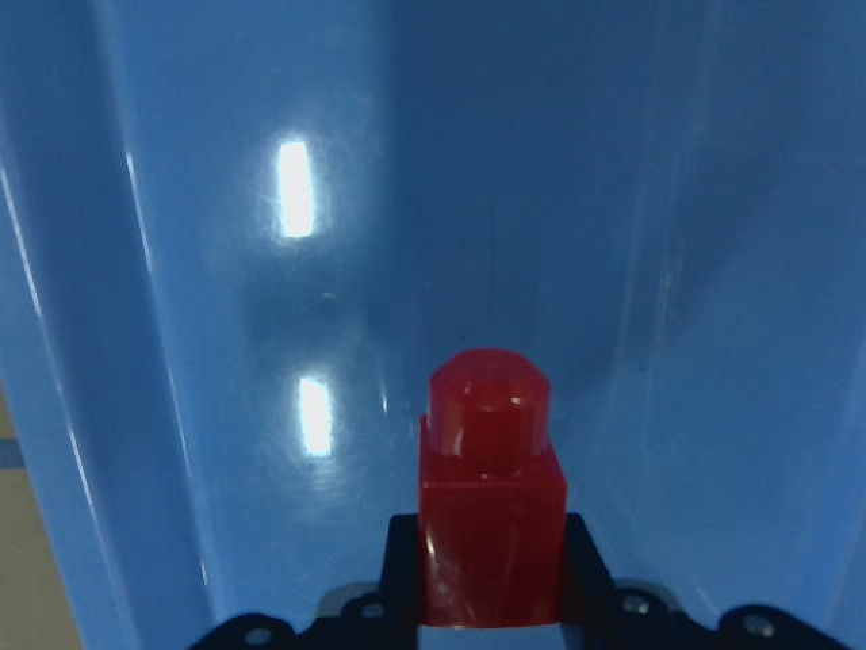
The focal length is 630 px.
Q: Distance from the end of the fingers to the red block, please.
A: 3.5 cm.
